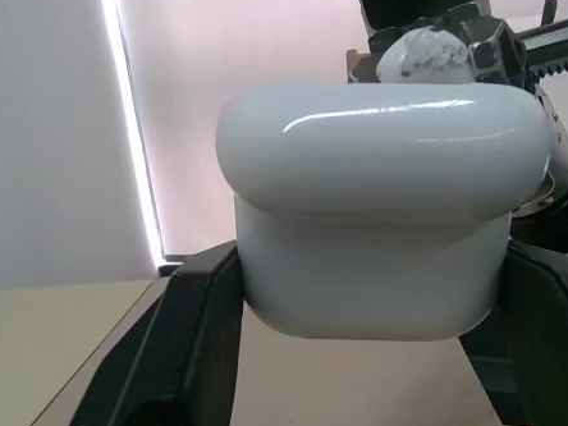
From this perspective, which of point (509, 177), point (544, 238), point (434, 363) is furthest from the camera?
point (434, 363)

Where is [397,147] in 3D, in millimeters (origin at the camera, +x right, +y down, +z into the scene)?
(17, -10, 73)

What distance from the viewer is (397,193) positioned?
75 mm

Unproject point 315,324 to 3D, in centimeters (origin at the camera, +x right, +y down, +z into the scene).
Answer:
(0.6, 2.1, 9.5)

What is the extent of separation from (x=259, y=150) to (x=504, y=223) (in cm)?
4.5

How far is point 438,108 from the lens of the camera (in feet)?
0.24

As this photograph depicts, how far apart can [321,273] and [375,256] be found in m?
0.01

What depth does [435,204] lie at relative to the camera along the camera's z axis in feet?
0.25

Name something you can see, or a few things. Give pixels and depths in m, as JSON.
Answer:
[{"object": "white case", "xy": [383, 218], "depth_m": 0.080}]

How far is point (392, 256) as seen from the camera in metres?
0.09

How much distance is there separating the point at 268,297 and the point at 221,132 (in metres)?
0.03

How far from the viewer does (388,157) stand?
7.3 cm

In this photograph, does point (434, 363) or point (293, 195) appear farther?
point (434, 363)

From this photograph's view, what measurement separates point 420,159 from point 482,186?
0.41 inches

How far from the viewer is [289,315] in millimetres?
95

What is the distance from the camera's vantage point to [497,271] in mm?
89

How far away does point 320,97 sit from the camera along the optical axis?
7.7 cm

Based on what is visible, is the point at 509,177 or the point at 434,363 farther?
the point at 434,363
